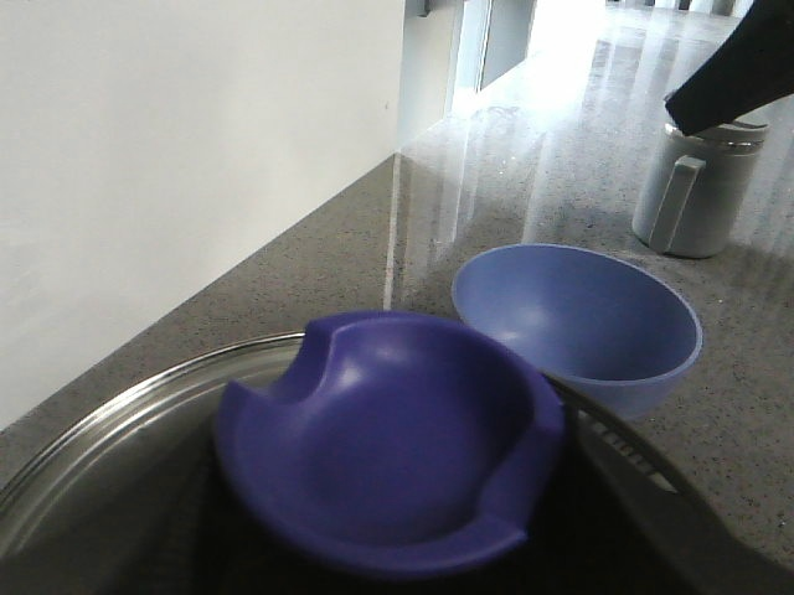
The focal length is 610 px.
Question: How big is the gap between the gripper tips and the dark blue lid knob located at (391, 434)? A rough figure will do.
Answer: About 0.01 meters straight-line.

